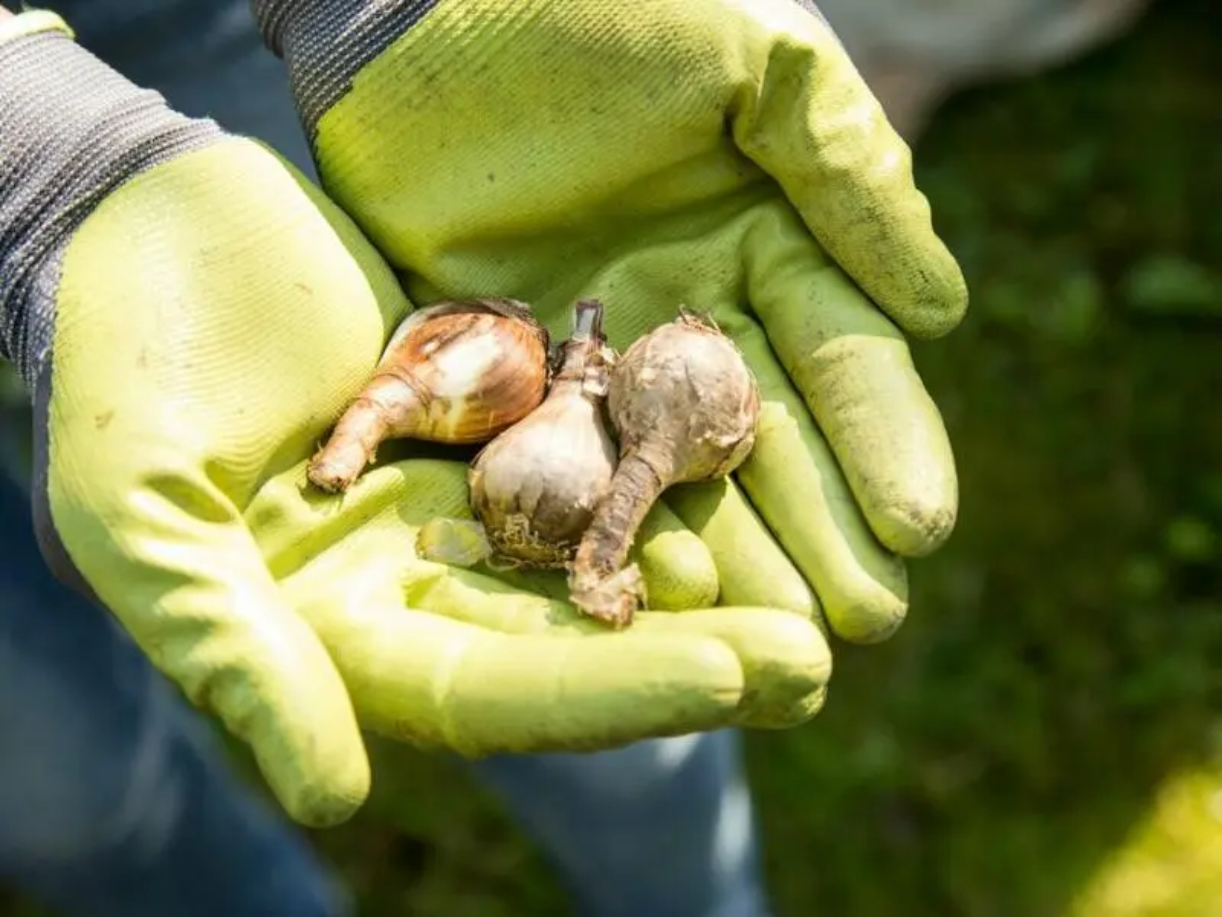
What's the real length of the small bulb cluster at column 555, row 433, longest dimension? about 10.5 cm
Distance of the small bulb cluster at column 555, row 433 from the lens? about 55.7 cm
